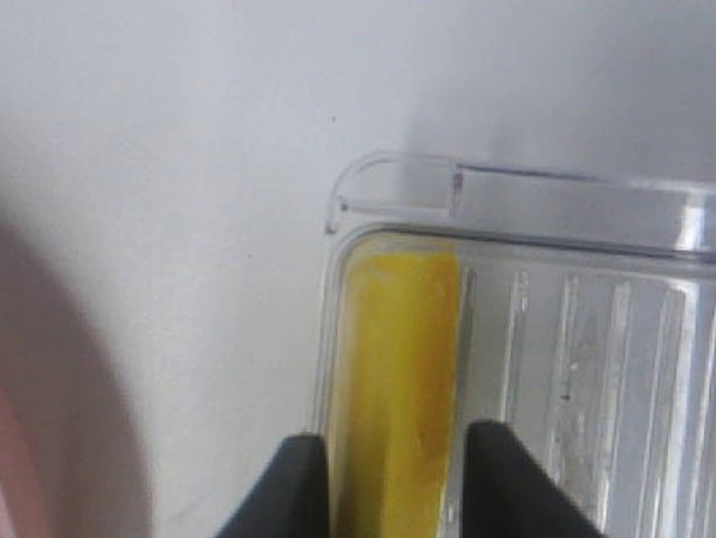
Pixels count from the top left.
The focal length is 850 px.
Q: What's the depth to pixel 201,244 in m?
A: 0.19
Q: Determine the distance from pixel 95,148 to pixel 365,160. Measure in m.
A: 0.06
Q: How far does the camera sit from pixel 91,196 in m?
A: 0.19
